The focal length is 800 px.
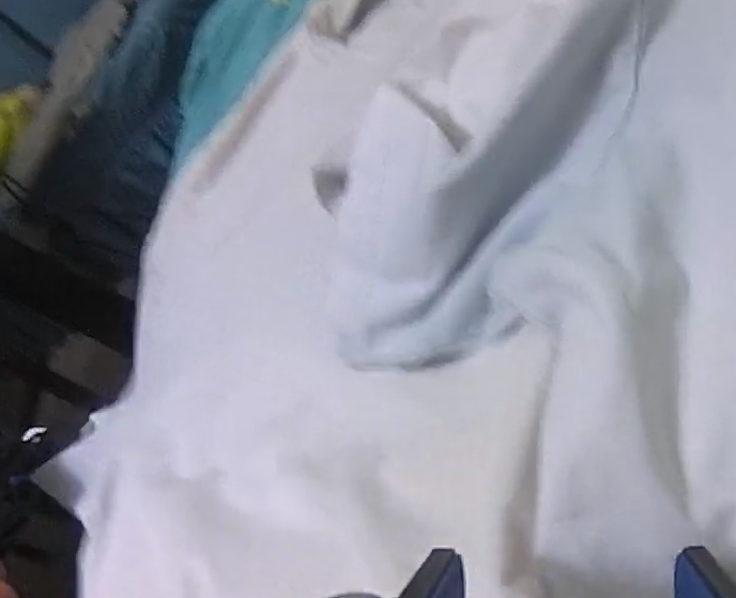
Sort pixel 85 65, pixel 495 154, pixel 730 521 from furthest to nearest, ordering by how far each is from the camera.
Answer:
pixel 85 65
pixel 495 154
pixel 730 521

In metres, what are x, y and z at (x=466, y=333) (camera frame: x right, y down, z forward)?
(0.033, 0.011, 0.263)

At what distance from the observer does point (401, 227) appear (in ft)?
0.898

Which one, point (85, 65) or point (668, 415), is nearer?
point (668, 415)

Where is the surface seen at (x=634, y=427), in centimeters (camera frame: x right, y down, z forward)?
(6.0, 2.9, 17.1)

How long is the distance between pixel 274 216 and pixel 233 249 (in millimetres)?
36

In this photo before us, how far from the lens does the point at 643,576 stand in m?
0.155

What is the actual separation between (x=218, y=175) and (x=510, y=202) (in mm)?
286

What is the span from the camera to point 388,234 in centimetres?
27.8

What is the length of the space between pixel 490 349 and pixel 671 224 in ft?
0.247

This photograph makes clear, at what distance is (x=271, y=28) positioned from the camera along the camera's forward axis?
1.913 feet

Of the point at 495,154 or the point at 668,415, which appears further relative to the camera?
the point at 495,154

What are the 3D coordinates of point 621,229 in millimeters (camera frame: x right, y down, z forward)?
(71, -21, 217)

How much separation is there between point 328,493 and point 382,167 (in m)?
0.119

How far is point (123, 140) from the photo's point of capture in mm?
1026

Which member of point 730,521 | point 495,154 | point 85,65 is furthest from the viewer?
point 85,65

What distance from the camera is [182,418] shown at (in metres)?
0.386

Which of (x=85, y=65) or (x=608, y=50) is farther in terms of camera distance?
(x=85, y=65)

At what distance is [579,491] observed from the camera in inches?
6.75

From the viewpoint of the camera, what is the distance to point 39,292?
86.9 cm

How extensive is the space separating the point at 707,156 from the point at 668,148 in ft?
0.056

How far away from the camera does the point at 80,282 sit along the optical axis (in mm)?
906

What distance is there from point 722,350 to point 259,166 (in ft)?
1.118
